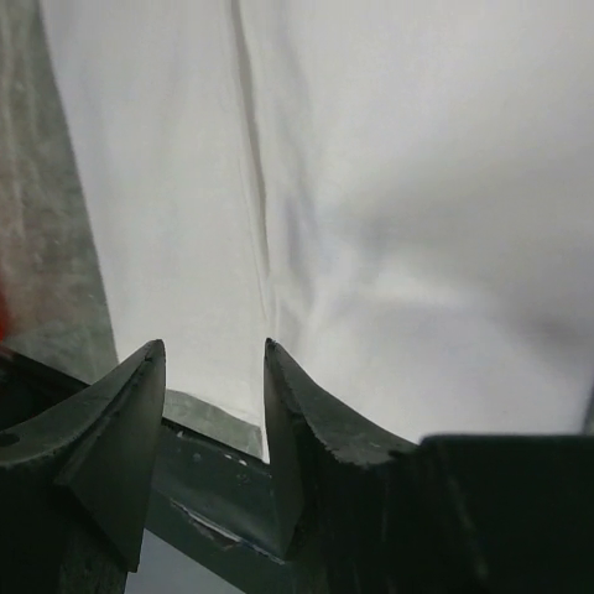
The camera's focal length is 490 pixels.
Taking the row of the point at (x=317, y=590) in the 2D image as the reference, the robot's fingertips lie above it.
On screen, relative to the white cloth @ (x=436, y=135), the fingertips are lower.
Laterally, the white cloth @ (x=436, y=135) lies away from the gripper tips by 7.2 cm right.
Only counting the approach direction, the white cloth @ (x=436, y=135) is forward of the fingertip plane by 6.1 cm.
